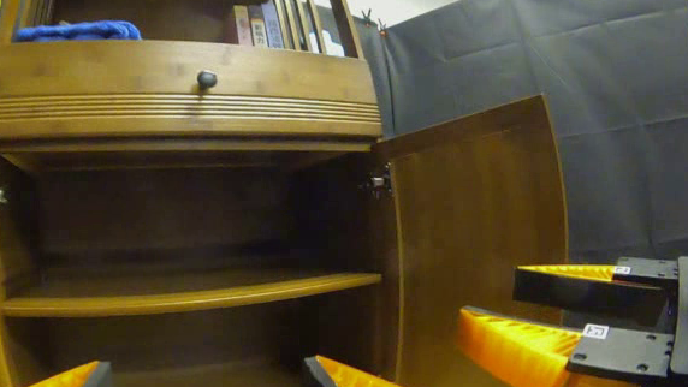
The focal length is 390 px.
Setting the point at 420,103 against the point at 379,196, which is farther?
the point at 420,103

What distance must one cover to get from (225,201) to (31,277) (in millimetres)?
460

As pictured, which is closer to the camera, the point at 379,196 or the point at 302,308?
the point at 379,196

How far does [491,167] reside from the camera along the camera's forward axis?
1.565 ft

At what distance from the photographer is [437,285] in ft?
1.781

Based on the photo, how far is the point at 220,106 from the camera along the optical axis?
19.14 inches

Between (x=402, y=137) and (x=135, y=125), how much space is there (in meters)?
0.389

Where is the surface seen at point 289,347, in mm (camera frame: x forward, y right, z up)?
(914, -113, -447)

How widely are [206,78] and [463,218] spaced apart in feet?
1.333

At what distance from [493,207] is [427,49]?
4.023ft

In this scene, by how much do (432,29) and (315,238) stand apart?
1.171 m

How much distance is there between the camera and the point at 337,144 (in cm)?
59.7

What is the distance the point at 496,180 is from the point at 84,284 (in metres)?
0.647

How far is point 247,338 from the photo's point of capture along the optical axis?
0.866 metres

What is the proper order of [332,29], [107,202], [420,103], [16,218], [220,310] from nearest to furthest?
[16,218] → [107,202] → [220,310] → [332,29] → [420,103]

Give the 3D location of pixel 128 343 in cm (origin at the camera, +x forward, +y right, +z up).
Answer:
(71.0, -45.6, -39.9)

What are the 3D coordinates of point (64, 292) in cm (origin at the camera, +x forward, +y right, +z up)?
(43.9, -39.7, -17.7)

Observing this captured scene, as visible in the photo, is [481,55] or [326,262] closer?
[326,262]

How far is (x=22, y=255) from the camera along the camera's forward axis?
0.445 m

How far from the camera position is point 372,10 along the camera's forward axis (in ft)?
6.188

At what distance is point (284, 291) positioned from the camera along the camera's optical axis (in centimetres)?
51.6

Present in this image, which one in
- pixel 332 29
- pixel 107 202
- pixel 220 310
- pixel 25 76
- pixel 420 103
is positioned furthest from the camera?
pixel 420 103

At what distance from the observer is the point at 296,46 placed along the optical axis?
0.888 metres
